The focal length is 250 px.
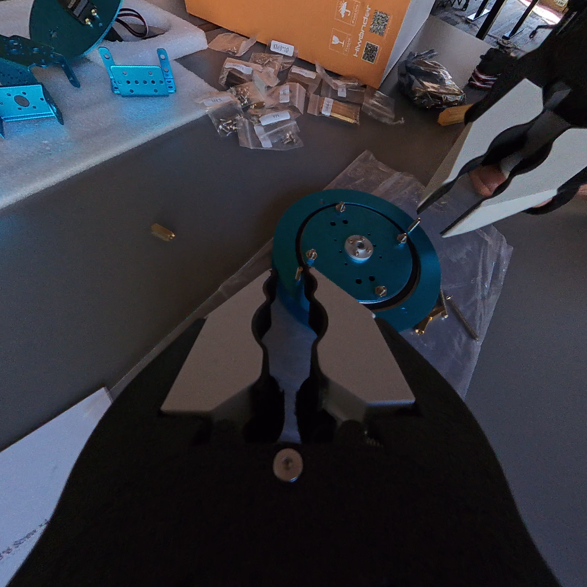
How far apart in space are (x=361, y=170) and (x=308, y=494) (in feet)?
0.871

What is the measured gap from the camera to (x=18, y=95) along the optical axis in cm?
19.6

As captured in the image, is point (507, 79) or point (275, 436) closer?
point (275, 436)

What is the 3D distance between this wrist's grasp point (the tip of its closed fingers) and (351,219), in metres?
0.067

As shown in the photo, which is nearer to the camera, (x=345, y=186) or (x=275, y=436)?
(x=275, y=436)

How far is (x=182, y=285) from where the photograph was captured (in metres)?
0.171

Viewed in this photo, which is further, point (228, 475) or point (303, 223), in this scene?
point (303, 223)

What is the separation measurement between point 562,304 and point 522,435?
0.127 m

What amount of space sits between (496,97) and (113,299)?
286mm

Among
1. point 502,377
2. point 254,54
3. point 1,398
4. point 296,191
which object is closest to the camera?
point 1,398

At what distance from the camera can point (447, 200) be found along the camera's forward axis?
0.809 ft

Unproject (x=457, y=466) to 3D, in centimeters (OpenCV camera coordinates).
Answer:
(3.5, 3.7, 5.3)

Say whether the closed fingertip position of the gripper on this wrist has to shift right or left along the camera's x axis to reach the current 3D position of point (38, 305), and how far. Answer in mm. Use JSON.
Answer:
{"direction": "left", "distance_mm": 157}

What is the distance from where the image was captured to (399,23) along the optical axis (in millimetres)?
259

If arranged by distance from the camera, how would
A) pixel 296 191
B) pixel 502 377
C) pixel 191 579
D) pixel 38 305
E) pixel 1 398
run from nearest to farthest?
pixel 191 579, pixel 1 398, pixel 38 305, pixel 502 377, pixel 296 191

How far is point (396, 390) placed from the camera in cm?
6.8

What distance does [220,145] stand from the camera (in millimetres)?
235

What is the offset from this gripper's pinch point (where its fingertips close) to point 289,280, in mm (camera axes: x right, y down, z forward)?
(-3, 6, 4)

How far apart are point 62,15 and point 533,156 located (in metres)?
0.432

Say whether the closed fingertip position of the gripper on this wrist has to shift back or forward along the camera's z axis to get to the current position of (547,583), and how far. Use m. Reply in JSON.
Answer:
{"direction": "back", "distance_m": 0.113}

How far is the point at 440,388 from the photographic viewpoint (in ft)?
0.228

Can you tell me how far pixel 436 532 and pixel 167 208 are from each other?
225 mm

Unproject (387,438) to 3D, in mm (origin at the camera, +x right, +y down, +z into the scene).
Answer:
(22, 34, 58)

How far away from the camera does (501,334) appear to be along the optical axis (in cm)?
19.0

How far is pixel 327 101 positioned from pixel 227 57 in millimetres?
141

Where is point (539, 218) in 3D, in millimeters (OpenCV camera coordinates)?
(254, -77, 255)

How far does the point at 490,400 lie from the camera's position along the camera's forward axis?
0.166 metres
